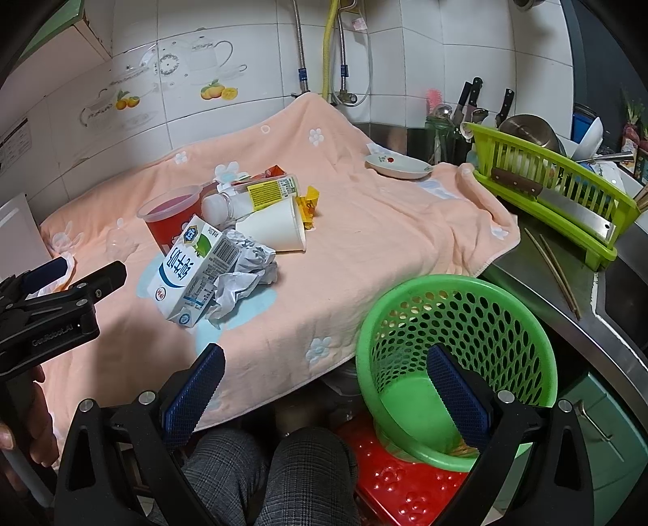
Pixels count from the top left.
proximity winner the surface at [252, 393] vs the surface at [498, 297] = the surface at [252, 393]
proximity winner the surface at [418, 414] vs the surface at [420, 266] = the surface at [420, 266]
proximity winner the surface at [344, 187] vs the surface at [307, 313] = the surface at [307, 313]
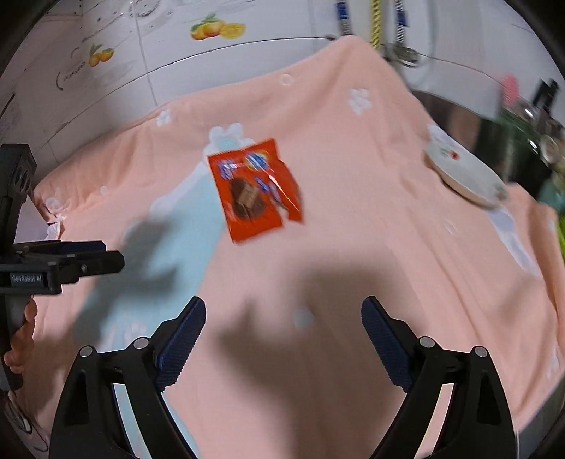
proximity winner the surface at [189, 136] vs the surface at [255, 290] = the surface at [255, 290]
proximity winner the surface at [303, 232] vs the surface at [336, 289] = the surface at [336, 289]
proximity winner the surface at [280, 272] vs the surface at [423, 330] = the surface at [423, 330]
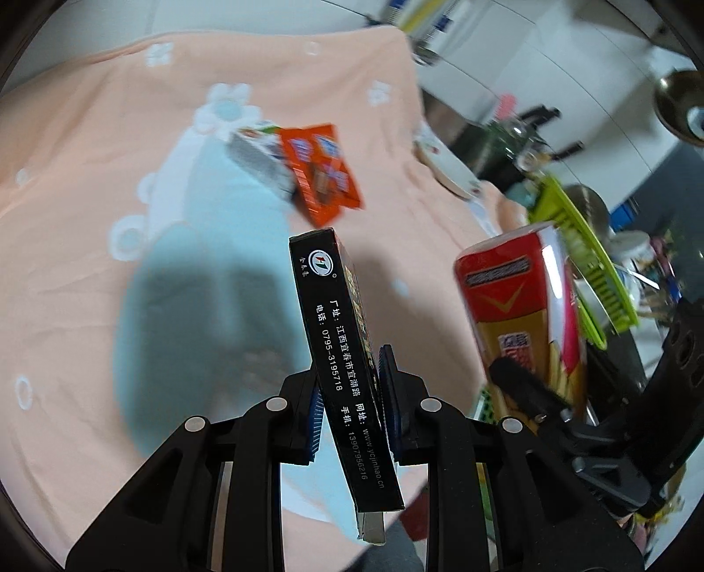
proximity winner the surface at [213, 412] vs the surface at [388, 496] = the surface at [388, 496]
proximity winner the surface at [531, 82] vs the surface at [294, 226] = the surface at [294, 226]
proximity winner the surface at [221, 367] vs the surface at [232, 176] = the surface at [221, 367]
